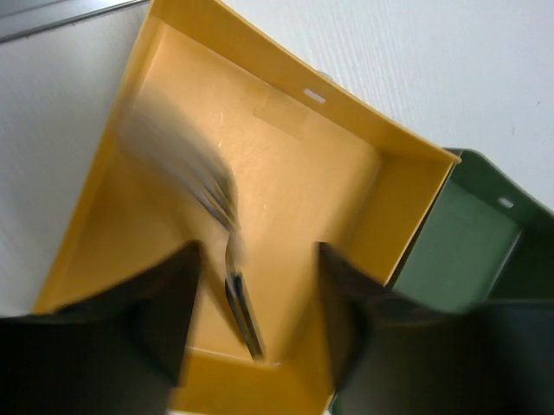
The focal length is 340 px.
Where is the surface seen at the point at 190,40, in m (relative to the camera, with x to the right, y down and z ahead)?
(-0.046, -0.099, 0.196)

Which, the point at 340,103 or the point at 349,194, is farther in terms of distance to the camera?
the point at 349,194

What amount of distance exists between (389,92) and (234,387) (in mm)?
236

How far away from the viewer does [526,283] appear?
12.29 inches

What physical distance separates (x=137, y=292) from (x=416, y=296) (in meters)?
0.281

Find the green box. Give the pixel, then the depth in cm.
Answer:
(450,251), 30.7 cm

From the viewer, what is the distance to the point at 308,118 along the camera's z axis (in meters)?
0.233

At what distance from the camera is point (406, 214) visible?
22.1cm

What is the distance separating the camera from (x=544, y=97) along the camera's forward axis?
0.305 meters

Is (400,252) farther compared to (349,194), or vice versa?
(349,194)

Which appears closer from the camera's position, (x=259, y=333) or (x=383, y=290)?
(x=383, y=290)

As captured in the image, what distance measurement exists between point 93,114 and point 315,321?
0.674 feet

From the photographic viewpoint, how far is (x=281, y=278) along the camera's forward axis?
0.254m

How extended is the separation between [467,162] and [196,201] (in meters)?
0.183

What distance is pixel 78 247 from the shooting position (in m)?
0.203

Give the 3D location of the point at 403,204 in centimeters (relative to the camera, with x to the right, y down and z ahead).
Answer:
(8.9, -0.4, 22.7)

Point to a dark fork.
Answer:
(227, 259)

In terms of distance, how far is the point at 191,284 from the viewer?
5.04 inches

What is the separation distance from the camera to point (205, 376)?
22.5cm
